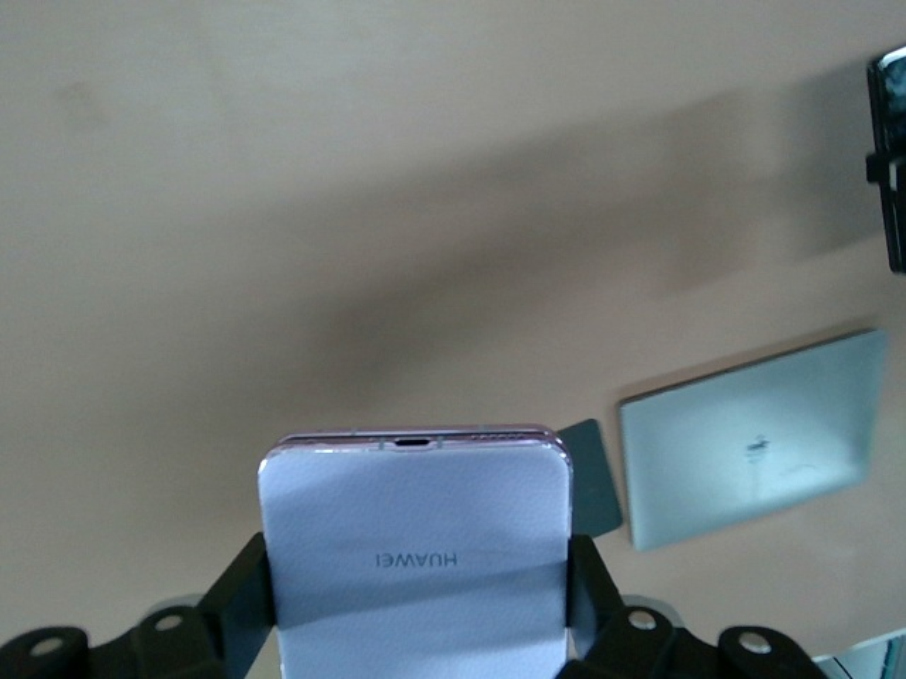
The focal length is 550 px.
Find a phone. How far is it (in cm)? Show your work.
Location: (416, 541)
Edges: (268, 551), (566, 551)
Size in the image = 566 - 268 = 298 px
True size: about 7.2 cm
Distance from the camera = focal length * true size / size in the image = 550 * 7.2 / 298 = 13.3 cm
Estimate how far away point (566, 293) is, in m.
0.51
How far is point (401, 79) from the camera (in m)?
0.41
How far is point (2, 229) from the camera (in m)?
0.40
